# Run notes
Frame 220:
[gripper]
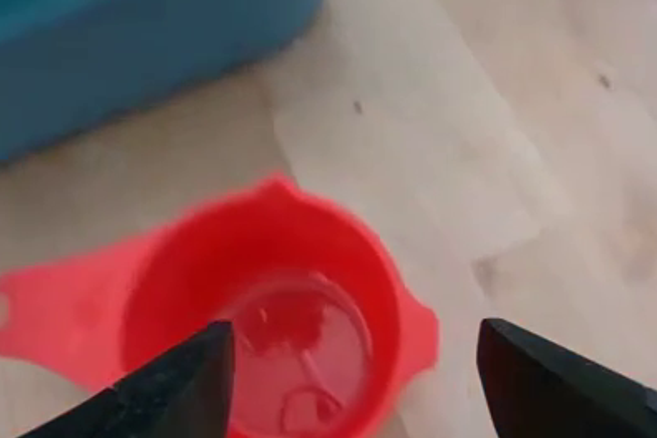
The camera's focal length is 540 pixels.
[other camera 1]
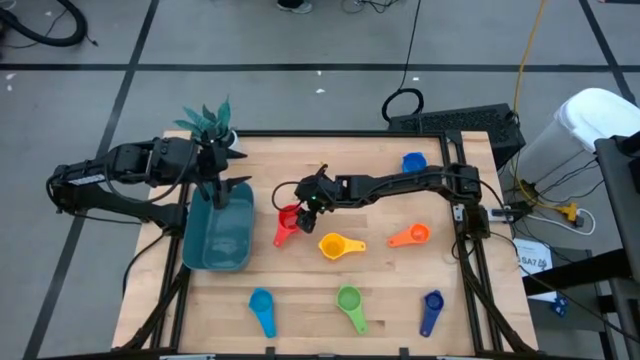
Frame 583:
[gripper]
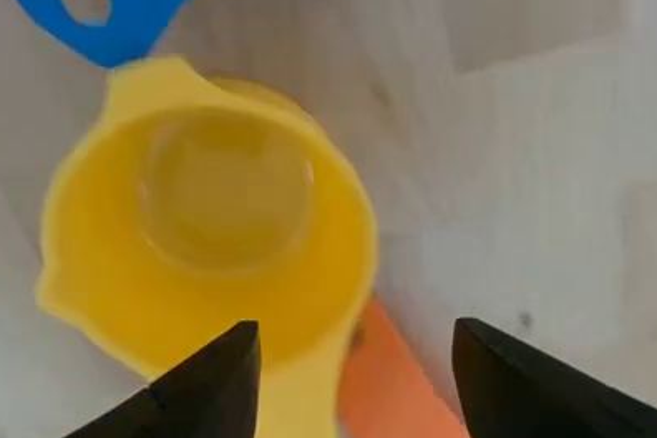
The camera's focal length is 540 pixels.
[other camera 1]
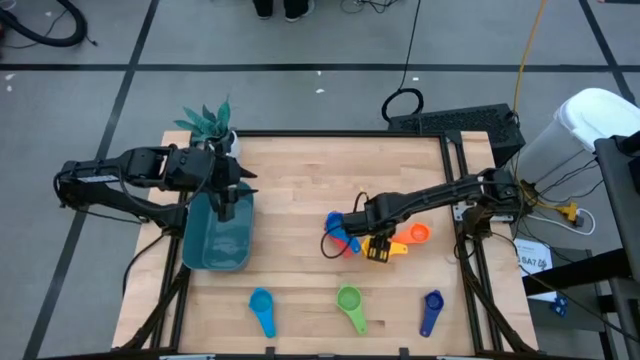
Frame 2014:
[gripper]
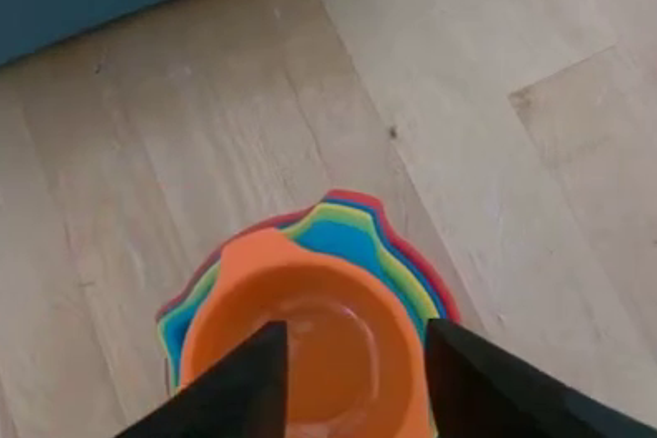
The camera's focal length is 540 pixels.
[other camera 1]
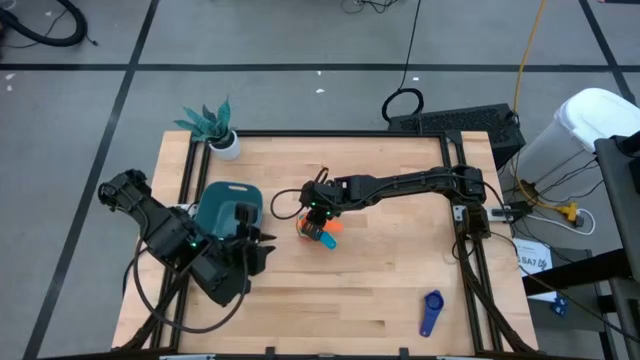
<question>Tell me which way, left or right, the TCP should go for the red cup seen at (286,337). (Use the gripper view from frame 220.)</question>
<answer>Left.</answer>
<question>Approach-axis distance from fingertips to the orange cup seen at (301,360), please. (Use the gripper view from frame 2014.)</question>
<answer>~2.6 cm.</answer>
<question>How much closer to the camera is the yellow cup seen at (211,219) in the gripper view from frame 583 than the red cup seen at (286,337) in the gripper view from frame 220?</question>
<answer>3.2 cm.</answer>
